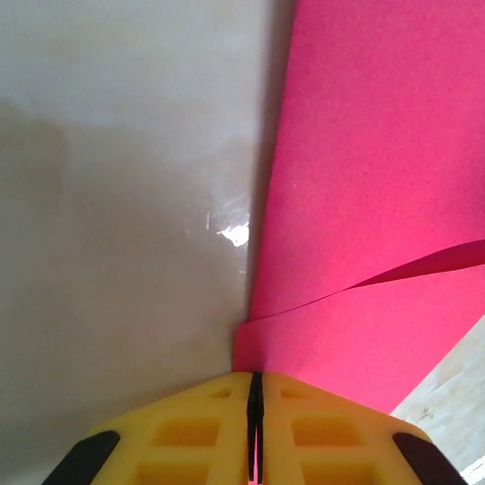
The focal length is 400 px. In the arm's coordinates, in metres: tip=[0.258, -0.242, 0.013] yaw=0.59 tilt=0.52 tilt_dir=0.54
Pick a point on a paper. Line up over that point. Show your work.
Paper: pixel (431, 113)
Going straight down, the gripper lands at: (253, 387)
Error right in the image ≈ 0.040 m
Error up in the image ≈ 0.060 m
Image right, in the arm's axes = (cos(yaw), sin(yaw)) = (cos(0.59), sin(0.59)) = (0.831, 0.556)
Image up, in the arm's axes = (-sin(yaw), cos(yaw)) = (-0.556, 0.831)
Move = error right · image right + error up · image up = 0.040 · (0.831, 0.556) + 0.060 · (-0.556, 0.831) = (0.000, 0.072) m
New position = tip + move = (0.258, -0.242) + (0.000, 0.072) = (0.258, -0.170) m
Length of the move = √(0.000² + 0.072²) = 0.072 m
Lined up already (within 0.02 m)? 0.072 ≥ 0.02, so no
